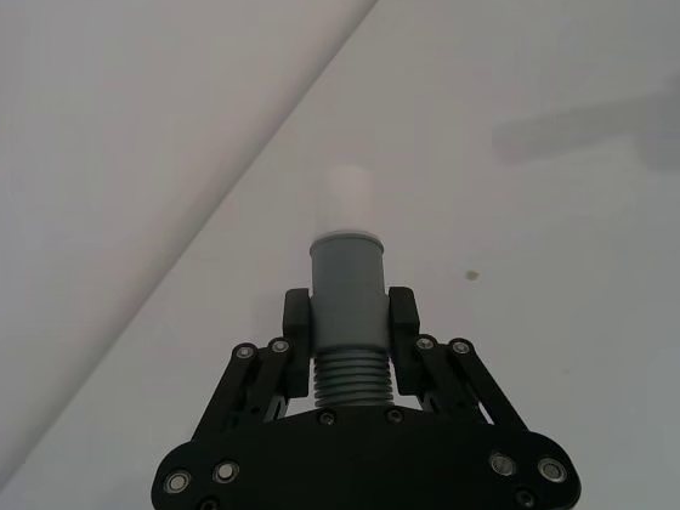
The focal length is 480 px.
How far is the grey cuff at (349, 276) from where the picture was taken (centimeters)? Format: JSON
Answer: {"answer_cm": 15.7}
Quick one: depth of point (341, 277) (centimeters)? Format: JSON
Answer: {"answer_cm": 15.7}
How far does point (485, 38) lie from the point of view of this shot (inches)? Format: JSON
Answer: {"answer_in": 12.9}
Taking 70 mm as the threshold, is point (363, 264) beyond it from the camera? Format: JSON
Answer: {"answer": true}
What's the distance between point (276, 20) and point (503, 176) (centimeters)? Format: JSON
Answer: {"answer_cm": 17.8}
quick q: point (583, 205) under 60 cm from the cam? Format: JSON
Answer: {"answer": true}
